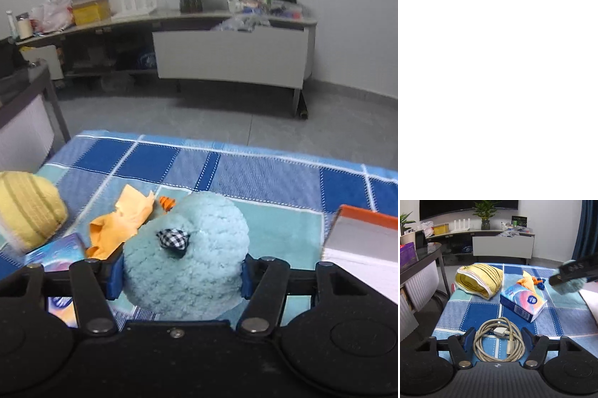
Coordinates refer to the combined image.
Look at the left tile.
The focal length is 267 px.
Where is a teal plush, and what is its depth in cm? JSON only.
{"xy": [186, 255], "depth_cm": 10.3}
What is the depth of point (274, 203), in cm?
23.0
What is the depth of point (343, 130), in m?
0.96
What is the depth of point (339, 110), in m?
1.08
